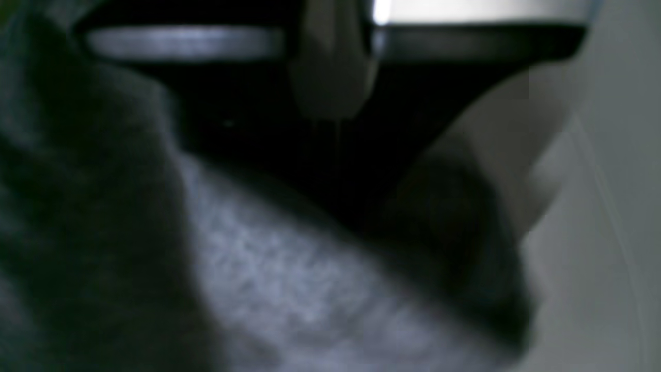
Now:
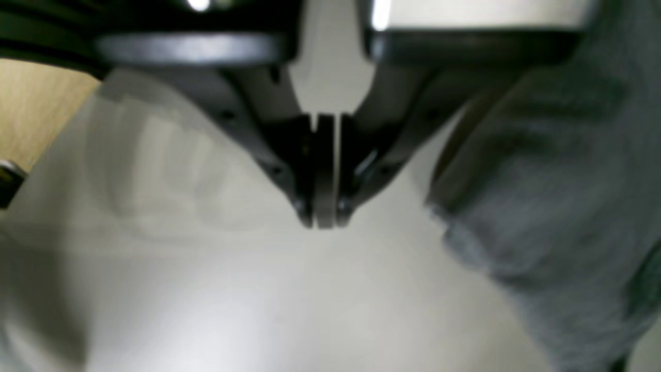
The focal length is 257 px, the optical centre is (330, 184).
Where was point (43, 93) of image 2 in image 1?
out of view
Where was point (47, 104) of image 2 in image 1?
out of view
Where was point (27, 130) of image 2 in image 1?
out of view
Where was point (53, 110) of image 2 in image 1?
out of view
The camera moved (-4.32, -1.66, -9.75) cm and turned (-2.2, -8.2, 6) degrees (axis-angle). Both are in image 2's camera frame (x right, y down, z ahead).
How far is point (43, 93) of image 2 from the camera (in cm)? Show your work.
Same point in image 1: out of view, so can't triangulate
Depth by eye ~ 86.4 cm
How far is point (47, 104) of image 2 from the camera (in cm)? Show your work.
Same point in image 1: out of view, so can't triangulate
Depth by eye ~ 87.0 cm
